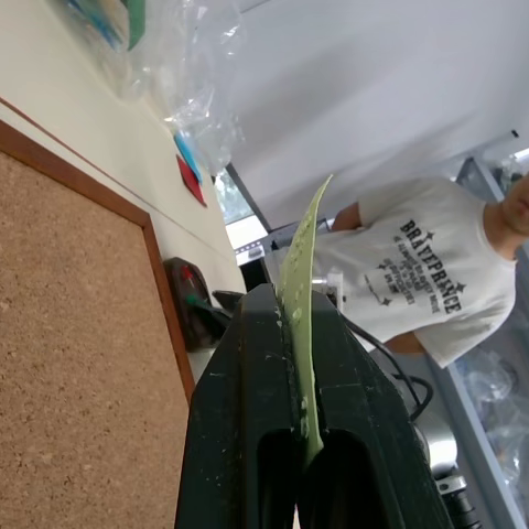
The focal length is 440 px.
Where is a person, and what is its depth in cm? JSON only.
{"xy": [414, 277], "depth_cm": 97.0}
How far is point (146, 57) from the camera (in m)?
0.422
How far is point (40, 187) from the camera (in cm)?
23.1
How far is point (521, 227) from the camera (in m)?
0.930
